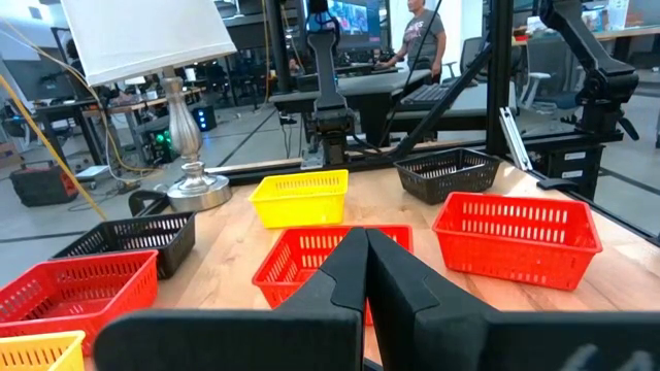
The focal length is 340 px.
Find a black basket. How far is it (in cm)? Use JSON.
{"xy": [459, 174], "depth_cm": 54.3}
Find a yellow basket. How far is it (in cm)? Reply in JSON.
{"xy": [296, 200], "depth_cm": 50.4}
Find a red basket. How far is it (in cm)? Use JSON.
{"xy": [69, 295], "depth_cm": 40.5}
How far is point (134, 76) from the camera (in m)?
0.49
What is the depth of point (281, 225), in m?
0.53
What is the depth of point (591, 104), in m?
0.73
